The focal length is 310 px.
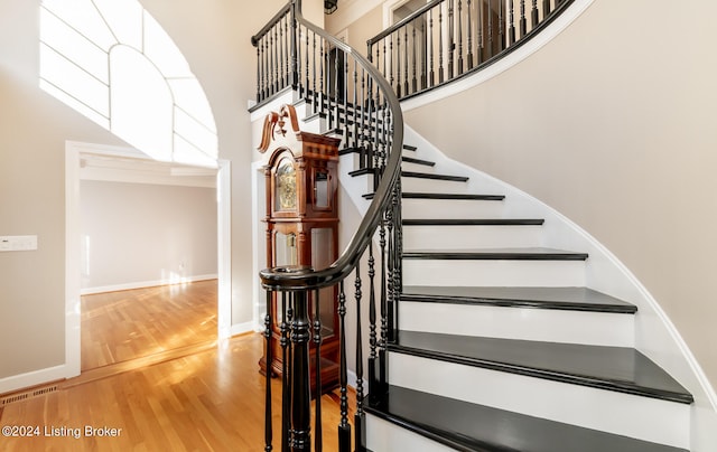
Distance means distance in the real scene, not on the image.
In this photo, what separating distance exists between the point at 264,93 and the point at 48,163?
2.04m

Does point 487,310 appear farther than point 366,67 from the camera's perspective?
No

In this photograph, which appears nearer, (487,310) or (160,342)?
(487,310)

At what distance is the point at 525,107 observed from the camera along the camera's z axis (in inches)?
84.9

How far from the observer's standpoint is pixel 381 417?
3.86 feet

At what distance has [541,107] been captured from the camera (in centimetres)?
201

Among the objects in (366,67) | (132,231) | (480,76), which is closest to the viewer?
(366,67)

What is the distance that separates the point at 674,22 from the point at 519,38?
53.0 inches

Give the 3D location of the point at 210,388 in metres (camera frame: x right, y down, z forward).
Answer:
(-1.13, 1.25, 2.37)

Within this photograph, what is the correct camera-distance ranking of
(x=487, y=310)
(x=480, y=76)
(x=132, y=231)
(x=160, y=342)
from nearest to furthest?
(x=487, y=310), (x=480, y=76), (x=160, y=342), (x=132, y=231)

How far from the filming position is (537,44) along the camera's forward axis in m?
2.04

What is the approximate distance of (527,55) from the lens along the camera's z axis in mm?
2133

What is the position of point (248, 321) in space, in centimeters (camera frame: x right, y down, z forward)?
(-129, 112, 362)

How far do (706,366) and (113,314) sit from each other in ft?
18.4

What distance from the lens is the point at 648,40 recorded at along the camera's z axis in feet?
4.00

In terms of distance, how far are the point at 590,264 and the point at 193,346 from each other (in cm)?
344

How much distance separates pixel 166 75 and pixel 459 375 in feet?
11.9

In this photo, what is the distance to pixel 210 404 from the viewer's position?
7.11 feet

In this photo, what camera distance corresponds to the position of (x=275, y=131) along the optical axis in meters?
2.59

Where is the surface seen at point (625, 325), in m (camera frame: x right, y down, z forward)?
(1.07, 0.40, 1.24)

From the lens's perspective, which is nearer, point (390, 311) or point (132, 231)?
point (390, 311)

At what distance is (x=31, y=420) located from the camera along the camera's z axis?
6.66 ft

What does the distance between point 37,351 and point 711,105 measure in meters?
4.20
